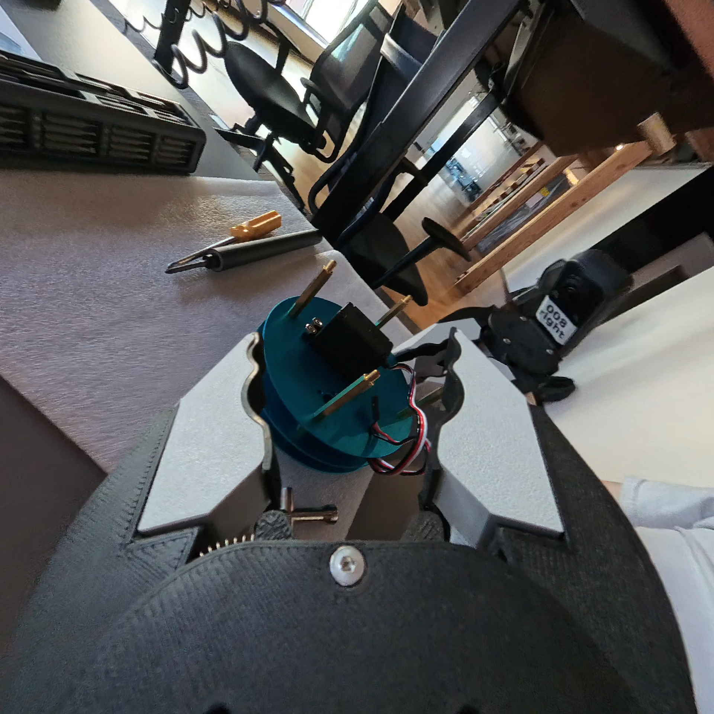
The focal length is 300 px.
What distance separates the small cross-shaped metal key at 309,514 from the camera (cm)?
~16.3 cm
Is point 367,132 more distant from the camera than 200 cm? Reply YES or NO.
NO
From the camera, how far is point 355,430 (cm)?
~17.4 cm
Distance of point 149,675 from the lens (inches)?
~1.6 in
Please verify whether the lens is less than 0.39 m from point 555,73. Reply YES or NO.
NO
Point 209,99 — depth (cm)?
~197.0 cm
